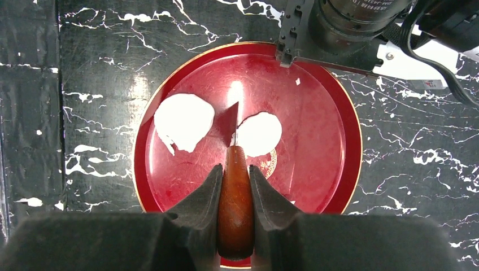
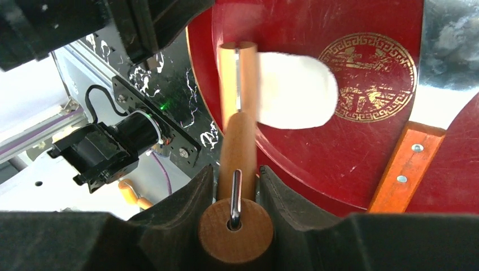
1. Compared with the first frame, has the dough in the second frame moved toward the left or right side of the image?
right
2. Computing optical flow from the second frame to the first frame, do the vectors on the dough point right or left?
left
